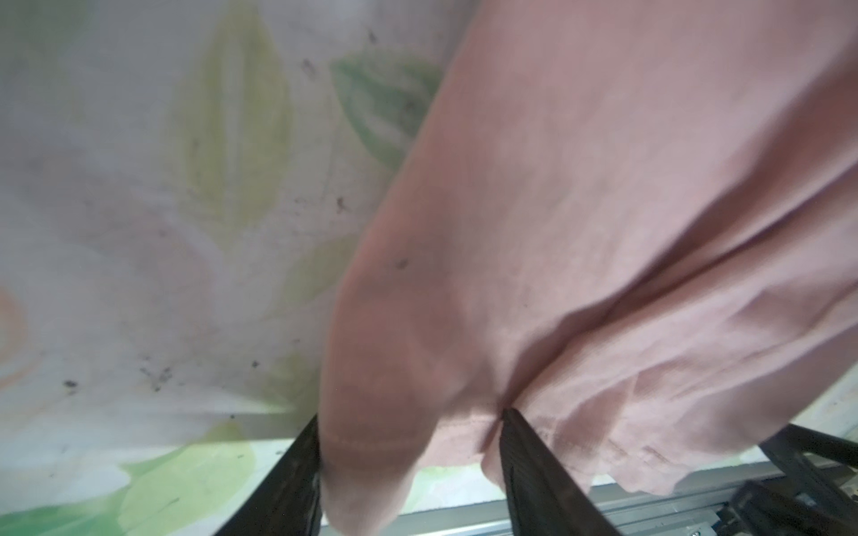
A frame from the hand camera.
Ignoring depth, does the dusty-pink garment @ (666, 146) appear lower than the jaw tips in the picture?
no
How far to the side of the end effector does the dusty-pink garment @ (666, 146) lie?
4.7 cm right
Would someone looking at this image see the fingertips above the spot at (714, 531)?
yes
